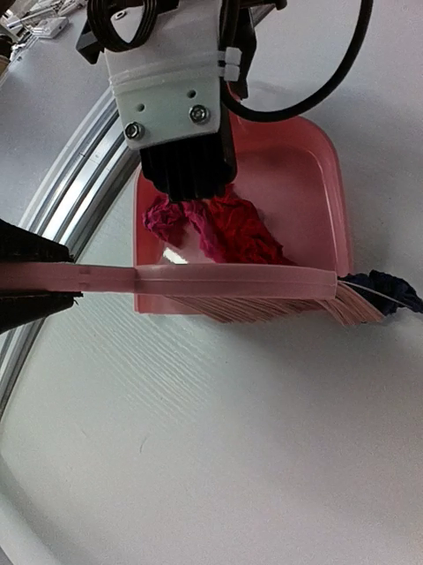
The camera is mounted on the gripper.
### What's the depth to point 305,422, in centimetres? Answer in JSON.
{"answer_cm": 16.2}

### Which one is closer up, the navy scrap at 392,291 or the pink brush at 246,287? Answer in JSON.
{"answer": "pink brush"}

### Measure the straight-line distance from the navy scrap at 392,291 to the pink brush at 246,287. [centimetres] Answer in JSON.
{"answer_cm": 10.6}

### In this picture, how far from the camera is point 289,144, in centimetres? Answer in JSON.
{"answer_cm": 19.0}

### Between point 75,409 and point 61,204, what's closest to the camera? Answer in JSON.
{"answer": "point 75,409"}

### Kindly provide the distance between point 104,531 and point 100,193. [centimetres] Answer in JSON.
{"answer_cm": 30.4}

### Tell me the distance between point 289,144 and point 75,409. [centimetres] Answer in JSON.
{"answer_cm": 26.7}

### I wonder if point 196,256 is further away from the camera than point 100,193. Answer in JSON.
{"answer": false}

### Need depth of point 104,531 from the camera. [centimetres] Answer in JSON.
{"answer_cm": 19.4}

